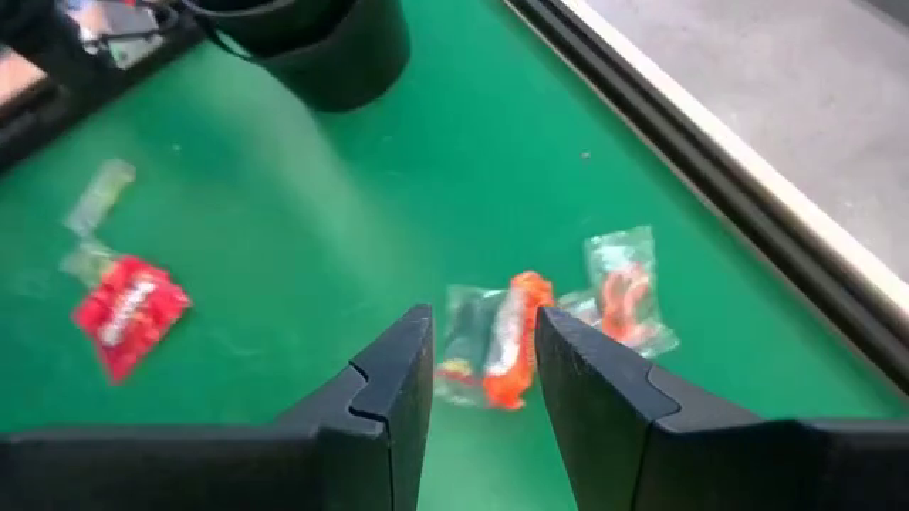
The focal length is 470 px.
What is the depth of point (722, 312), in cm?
25.6
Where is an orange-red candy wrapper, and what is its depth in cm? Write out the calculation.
Pixel: (134, 305)
Edges: (95, 347), (164, 271)
Span in pixels = √((164 − 95)² + (347 − 271)²) = 103 px
Actual span ≈ 7.9 cm
Distance from the camera = focal length × actual span / span in pixels = 470 × 7.9 / 103 = 36.0 cm
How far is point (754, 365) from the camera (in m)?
0.243
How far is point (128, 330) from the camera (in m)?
0.350
